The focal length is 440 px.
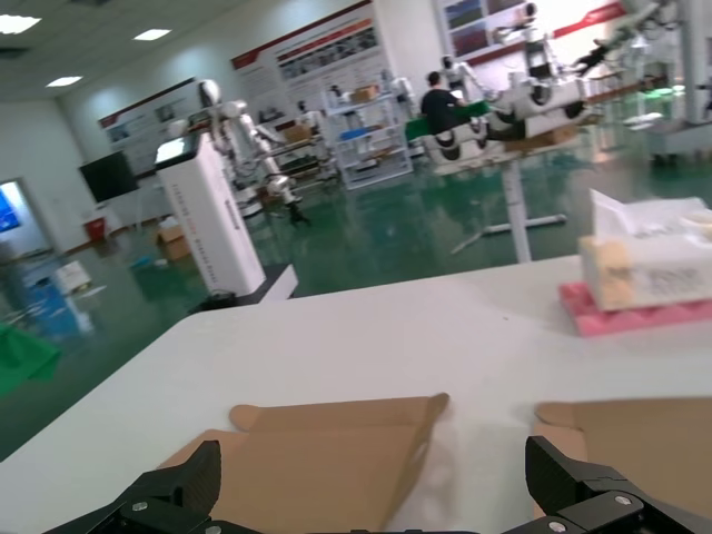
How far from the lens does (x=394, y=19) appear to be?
588.6 centimetres

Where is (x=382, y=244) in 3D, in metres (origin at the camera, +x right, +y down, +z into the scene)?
(0.203, -0.215, 3.713)

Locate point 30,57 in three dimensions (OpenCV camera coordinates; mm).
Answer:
(-4152, -2691, 5463)

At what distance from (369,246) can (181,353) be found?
9.531 ft

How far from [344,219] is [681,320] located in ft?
14.552

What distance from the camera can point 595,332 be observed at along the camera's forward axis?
0.536 m

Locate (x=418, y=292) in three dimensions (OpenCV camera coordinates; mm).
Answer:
(112, 42, 811)

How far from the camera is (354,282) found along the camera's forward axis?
3007 mm

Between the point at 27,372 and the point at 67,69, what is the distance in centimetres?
598.3

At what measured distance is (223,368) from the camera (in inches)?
30.50

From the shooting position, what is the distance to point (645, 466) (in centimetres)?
33.8

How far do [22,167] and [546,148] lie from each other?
6.769 meters

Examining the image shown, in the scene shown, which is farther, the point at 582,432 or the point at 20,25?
the point at 20,25

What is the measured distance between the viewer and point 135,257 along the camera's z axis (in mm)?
6408

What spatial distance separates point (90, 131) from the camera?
640.1cm

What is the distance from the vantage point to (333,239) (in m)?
4.282

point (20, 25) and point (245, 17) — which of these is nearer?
point (20, 25)

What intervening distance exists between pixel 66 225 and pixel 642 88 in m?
7.243

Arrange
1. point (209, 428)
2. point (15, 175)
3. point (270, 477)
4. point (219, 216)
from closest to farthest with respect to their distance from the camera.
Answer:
point (270, 477) → point (209, 428) → point (219, 216) → point (15, 175)

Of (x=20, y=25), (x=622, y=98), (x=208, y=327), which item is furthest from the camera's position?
(x=20, y=25)

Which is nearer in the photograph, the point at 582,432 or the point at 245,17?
the point at 582,432

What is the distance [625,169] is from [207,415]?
362.9 cm

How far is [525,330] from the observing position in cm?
59.7
